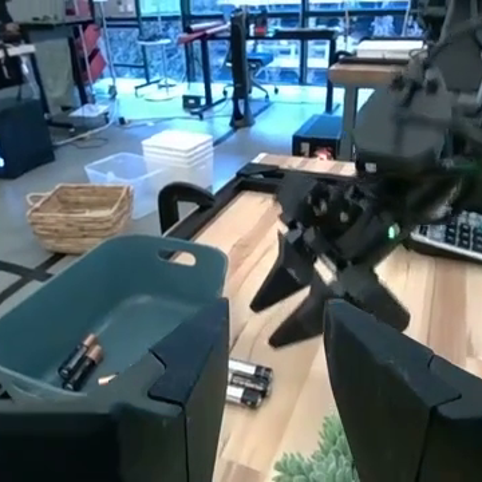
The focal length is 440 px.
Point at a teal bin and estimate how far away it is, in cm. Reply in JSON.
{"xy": [131, 289], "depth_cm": 48.5}
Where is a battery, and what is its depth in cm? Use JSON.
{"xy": [244, 396], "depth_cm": 36.4}
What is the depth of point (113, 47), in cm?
507.7
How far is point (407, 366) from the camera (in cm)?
7.0
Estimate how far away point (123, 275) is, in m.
0.478
